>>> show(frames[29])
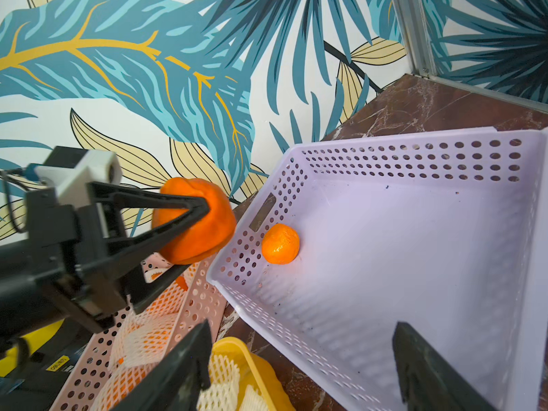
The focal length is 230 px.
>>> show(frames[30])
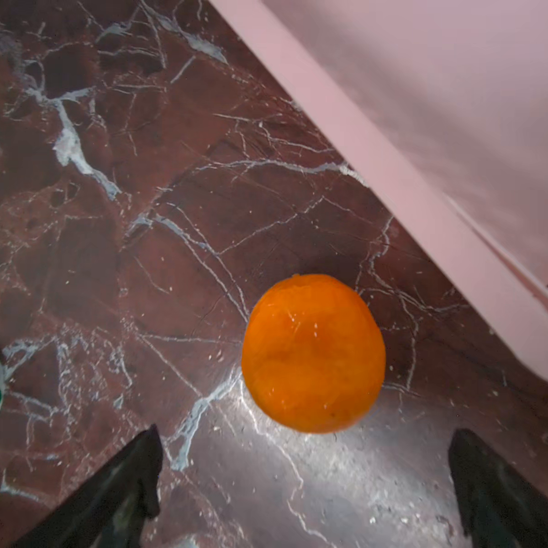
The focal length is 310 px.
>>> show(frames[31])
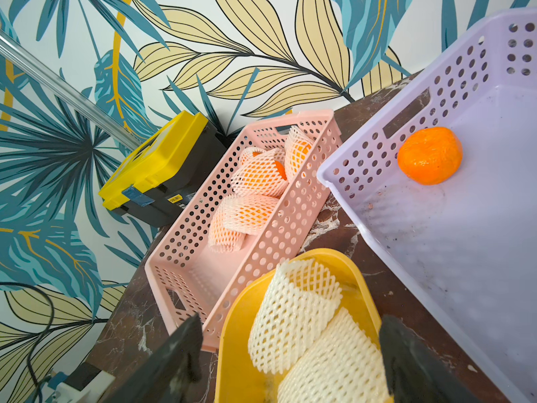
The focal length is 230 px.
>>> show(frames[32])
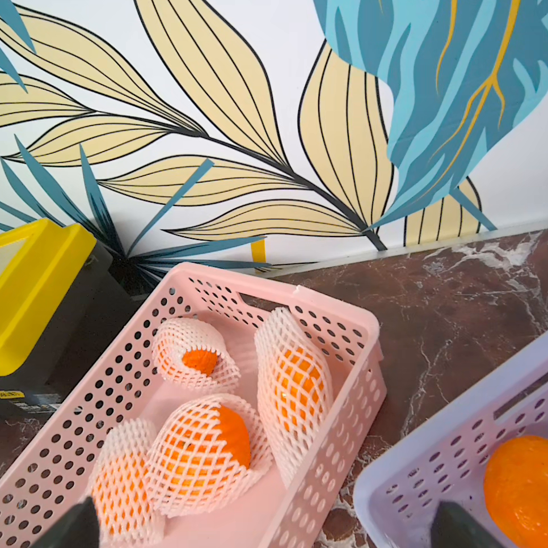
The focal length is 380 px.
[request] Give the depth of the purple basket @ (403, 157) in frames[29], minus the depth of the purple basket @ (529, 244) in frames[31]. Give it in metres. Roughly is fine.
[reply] 0.11 m.
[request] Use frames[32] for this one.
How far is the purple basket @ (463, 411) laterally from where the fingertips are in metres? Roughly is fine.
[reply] 0.11 m right.
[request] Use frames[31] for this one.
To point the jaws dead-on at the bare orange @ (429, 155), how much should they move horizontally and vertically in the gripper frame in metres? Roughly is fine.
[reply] 0.15 m right; 0.02 m up.
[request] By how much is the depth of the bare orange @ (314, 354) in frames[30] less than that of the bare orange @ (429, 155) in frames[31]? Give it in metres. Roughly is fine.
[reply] 0.12 m.
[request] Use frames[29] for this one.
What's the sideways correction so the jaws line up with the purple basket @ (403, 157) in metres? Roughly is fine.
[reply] 0.13 m right.
